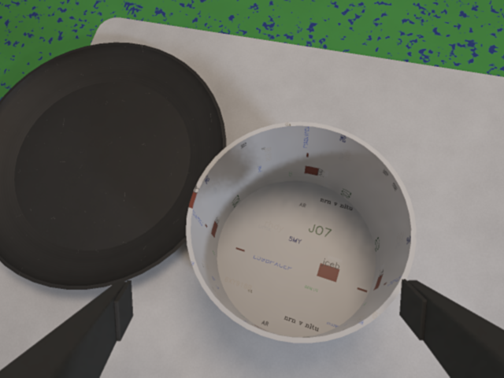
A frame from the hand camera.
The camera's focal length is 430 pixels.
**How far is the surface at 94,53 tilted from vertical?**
57 degrees

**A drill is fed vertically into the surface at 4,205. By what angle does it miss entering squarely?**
20 degrees

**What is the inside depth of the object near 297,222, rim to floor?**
2.8 in

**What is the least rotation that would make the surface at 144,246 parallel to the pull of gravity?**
69 degrees

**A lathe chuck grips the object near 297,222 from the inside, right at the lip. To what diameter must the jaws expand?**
3.6 in

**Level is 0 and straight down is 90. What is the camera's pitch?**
70 degrees

